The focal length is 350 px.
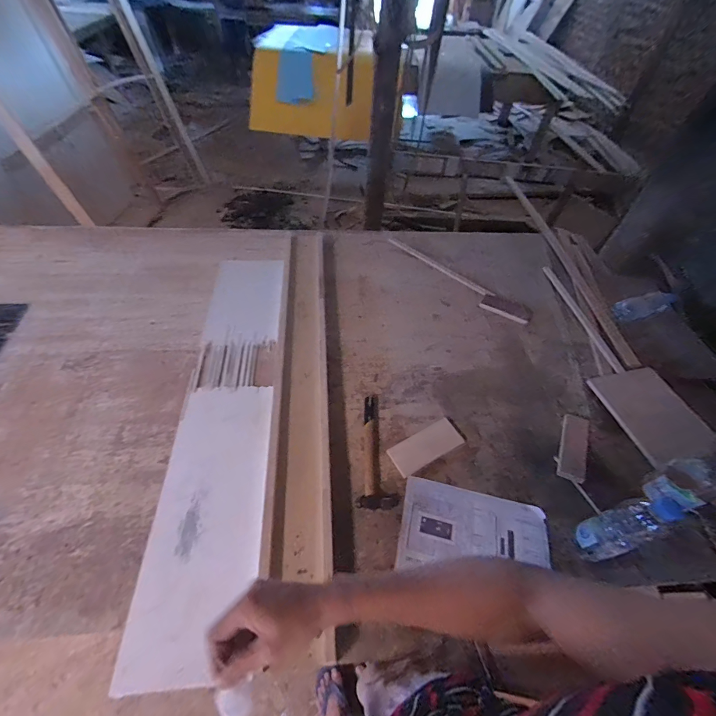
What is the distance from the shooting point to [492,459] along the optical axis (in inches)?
32.35

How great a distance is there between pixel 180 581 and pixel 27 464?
45.0 cm

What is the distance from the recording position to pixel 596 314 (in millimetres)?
1133

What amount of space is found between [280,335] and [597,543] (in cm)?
86.4

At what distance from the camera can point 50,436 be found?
797mm

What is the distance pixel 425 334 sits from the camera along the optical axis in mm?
1076

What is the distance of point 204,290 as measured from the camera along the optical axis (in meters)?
1.142

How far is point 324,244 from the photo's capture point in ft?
4.225

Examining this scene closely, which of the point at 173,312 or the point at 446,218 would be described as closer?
the point at 173,312

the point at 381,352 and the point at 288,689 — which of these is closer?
the point at 381,352

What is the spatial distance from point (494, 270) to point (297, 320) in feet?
2.490

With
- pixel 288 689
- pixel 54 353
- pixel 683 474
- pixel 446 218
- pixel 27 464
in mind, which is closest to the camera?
pixel 683 474

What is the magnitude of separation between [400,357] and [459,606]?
68.2 cm

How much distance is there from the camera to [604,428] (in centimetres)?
88.1

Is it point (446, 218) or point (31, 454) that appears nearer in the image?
point (31, 454)

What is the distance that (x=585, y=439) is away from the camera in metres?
0.864

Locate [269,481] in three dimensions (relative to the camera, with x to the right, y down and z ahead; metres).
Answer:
(-0.184, 0.258, 0.725)

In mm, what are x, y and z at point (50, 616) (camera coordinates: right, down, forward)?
(-532, 447, 601)

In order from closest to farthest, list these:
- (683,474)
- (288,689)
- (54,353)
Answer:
(683,474)
(54,353)
(288,689)

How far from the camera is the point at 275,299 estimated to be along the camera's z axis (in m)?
1.060

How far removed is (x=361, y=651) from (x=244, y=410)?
1.771 ft

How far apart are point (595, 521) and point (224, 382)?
87.9 centimetres

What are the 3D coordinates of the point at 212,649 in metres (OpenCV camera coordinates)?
(-0.155, 0.312, 0.372)
